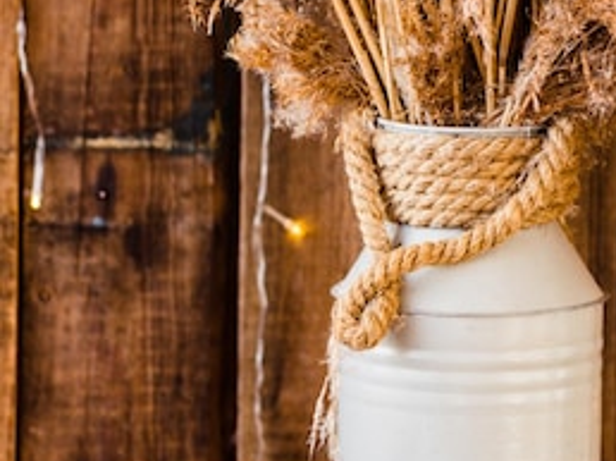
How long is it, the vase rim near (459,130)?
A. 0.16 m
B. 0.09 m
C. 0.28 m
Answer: B
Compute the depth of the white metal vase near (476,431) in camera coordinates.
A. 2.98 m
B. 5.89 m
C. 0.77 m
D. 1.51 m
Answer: D
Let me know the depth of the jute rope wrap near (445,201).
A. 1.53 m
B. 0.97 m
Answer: A
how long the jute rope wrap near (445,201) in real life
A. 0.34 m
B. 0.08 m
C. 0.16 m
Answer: C
